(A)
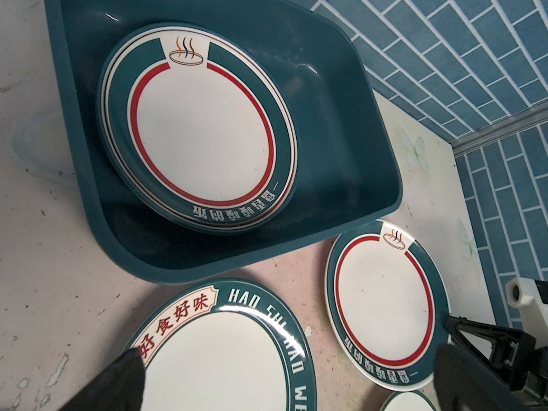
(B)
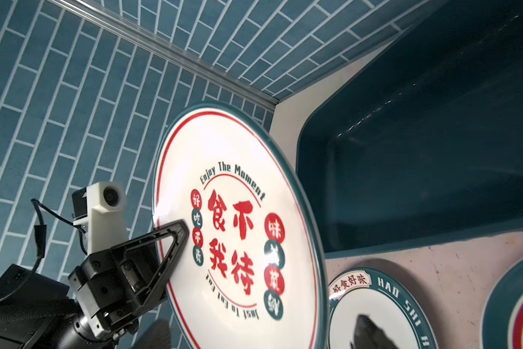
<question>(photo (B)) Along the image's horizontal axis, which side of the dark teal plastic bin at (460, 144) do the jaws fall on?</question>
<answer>Left</answer>
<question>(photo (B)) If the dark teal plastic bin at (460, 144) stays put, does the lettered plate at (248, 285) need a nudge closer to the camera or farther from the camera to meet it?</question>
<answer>Farther</answer>
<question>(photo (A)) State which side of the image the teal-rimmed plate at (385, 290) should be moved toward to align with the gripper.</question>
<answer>Left</answer>
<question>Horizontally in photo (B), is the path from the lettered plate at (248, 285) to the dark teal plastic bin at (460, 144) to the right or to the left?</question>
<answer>Right</answer>
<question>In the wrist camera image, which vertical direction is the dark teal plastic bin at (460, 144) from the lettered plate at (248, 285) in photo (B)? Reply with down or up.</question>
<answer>Up</answer>
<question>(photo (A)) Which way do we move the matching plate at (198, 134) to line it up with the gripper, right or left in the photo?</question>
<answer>Right</answer>
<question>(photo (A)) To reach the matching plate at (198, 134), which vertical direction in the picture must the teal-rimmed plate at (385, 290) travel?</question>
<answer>Up</answer>
